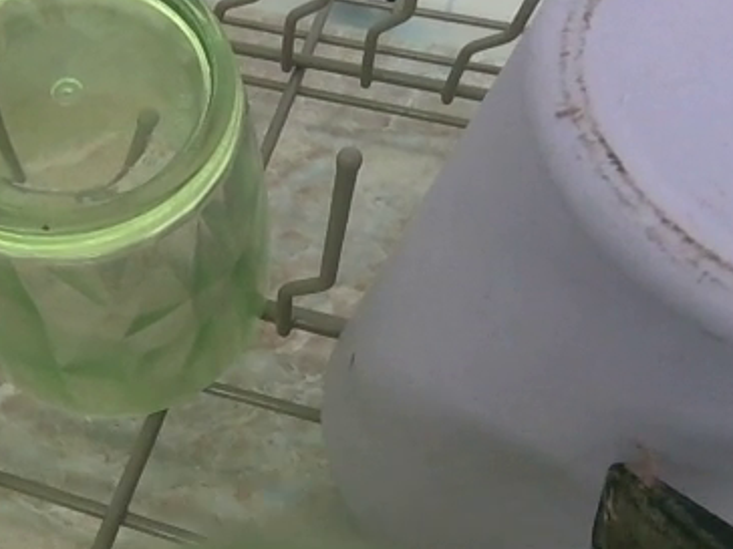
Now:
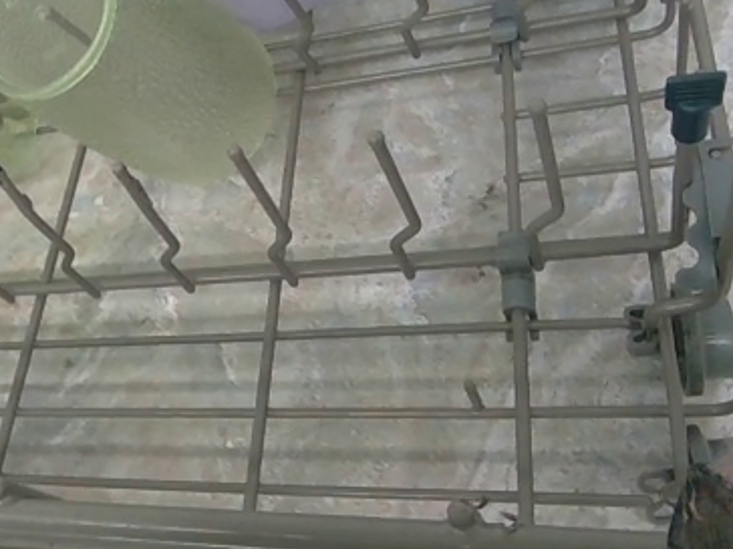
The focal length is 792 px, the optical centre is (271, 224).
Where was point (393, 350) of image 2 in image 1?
out of view
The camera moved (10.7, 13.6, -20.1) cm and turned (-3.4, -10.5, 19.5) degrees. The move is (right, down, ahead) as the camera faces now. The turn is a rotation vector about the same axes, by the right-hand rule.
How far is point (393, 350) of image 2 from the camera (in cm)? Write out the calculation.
Same point in image 1: out of view, so can't triangulate
Estimated depth ≈ 30.5 cm
